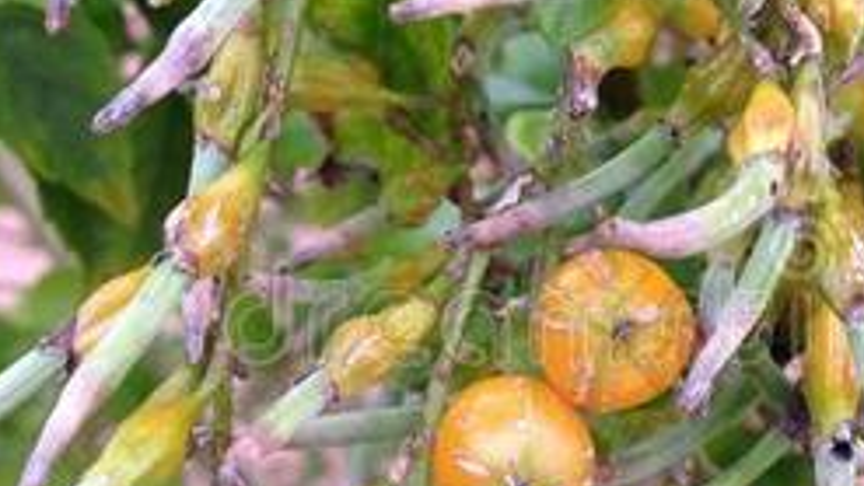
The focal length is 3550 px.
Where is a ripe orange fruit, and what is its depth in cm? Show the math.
Position in the image: (610, 330)
Edges: (547, 281), (673, 382)
Size in pixels = √((673 - 547)² + (382 - 281)²) = 161 px
Real size ≈ 1.1 cm
Distance from the camera = focal length · real size / size in pixels = 3550 · 1.1 / 161 = 24.3 cm
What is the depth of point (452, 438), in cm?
23.2
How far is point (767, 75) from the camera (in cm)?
23.6
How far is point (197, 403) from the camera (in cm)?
23.4
